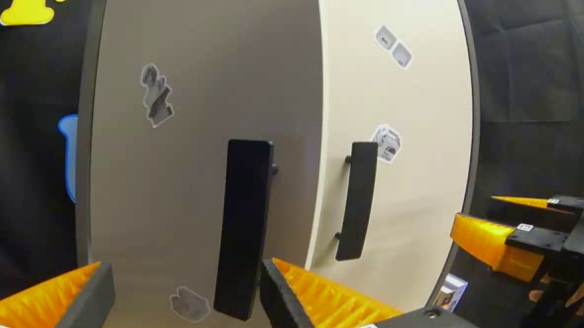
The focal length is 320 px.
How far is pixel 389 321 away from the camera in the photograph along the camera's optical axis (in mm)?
93

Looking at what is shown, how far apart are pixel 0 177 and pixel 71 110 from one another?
31.9cm

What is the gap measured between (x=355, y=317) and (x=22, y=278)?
3.388ft

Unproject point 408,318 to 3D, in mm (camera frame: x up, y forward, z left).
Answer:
(-60, 93, -45)

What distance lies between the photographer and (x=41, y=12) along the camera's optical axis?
59.8 cm

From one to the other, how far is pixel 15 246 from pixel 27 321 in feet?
3.029

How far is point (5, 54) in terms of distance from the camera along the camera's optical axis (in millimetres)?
564

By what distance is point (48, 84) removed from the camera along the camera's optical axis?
25.37 inches

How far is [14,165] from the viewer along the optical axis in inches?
24.48

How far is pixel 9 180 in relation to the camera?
617mm

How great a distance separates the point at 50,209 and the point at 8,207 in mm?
134

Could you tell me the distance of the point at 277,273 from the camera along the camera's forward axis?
14.4 cm

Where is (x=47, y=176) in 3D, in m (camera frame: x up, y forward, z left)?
(-0.066, 0.673, 0.648)

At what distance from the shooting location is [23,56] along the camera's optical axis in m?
0.595

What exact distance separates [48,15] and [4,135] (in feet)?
1.415

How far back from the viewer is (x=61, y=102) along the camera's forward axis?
671 mm

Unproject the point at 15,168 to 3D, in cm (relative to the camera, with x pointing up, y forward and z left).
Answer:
(-4.8, 62.4, 73.6)
